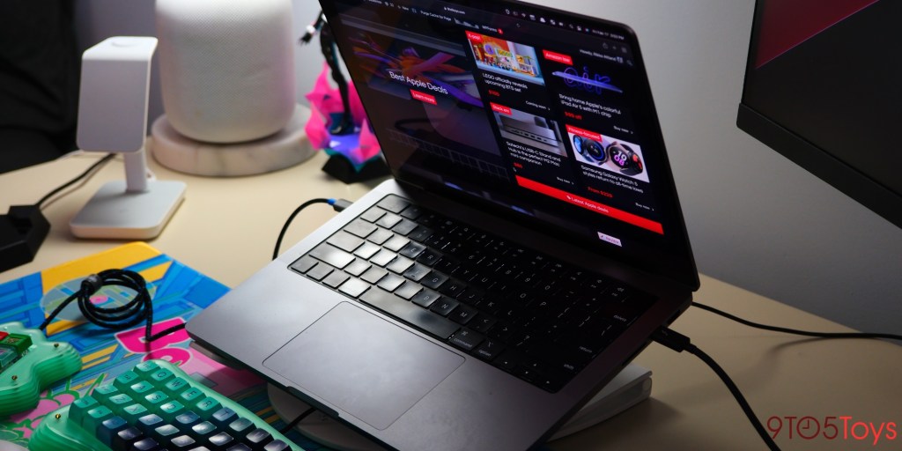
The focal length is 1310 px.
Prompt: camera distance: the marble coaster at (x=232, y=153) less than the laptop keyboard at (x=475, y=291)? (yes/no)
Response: No.

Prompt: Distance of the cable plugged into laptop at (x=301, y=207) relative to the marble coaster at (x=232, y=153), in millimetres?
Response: The distance is about 133 millimetres.

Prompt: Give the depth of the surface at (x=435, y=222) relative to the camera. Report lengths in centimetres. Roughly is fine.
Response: I'd estimate 104 centimetres.

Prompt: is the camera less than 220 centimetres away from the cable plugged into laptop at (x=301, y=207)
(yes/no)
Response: Yes.

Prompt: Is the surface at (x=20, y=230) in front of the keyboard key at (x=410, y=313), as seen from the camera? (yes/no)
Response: No.

